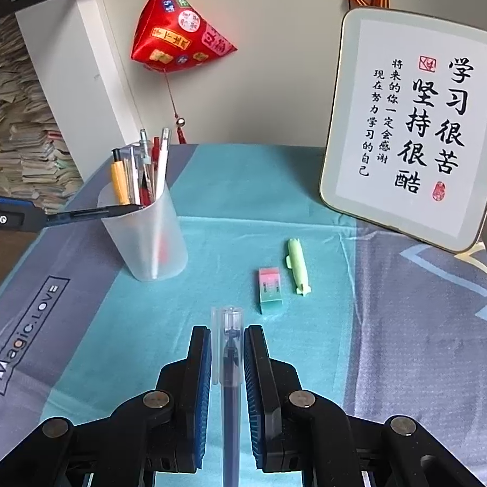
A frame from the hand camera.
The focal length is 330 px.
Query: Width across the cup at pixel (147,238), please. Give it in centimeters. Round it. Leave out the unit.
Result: 7
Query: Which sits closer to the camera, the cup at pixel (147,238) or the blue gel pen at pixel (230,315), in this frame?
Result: blue gel pen
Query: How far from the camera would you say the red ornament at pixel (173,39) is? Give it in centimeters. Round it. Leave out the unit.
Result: 50
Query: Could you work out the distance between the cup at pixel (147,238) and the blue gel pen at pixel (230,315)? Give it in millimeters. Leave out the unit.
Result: 197
